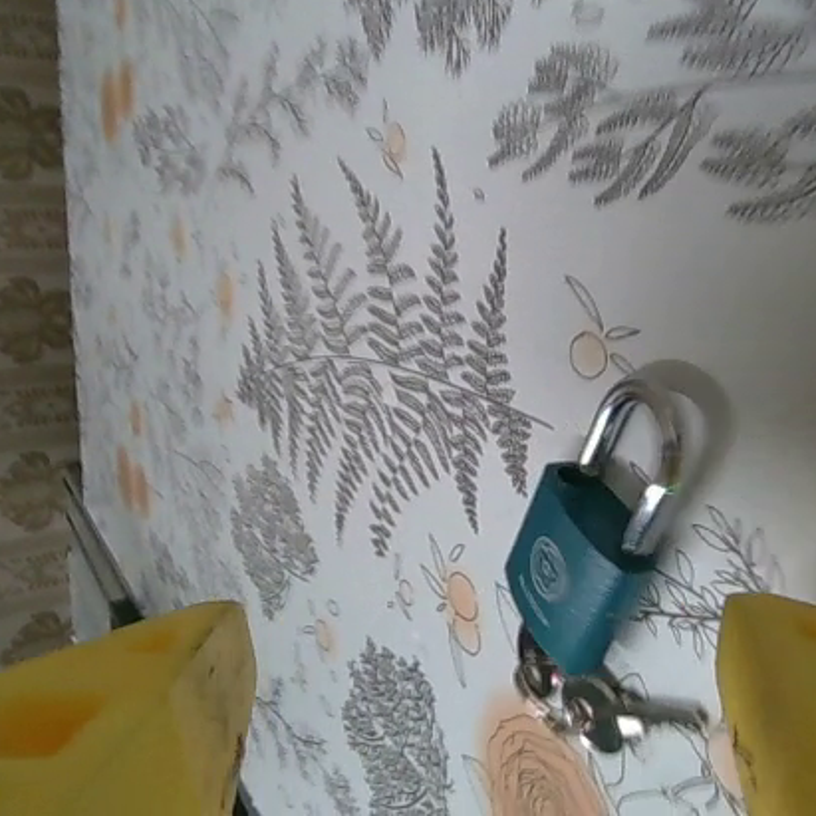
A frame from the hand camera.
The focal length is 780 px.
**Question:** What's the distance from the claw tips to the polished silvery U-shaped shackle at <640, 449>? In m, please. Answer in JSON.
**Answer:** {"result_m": 0.041}

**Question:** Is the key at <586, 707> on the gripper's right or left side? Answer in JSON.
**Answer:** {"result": "right"}

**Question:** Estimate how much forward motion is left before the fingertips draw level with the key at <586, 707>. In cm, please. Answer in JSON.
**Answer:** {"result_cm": 2.3}

